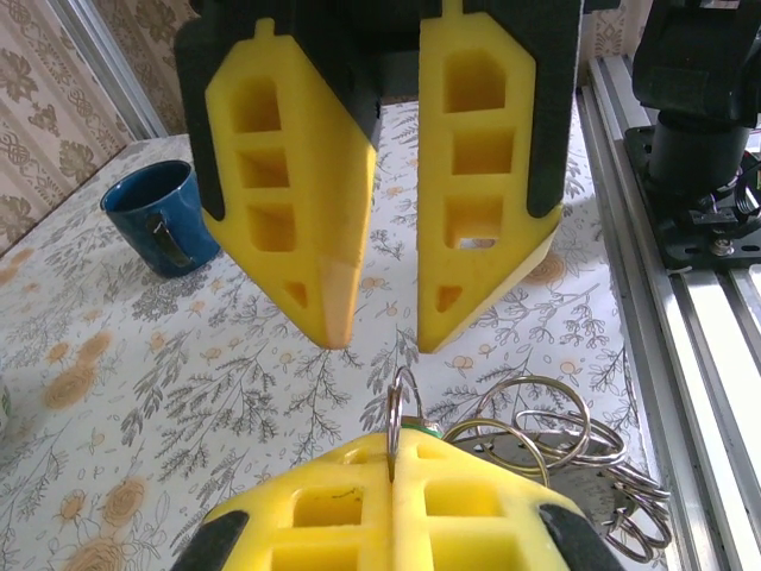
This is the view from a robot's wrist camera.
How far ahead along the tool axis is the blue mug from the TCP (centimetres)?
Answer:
33.0 cm
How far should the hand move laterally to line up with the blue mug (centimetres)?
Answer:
left 19.7 cm
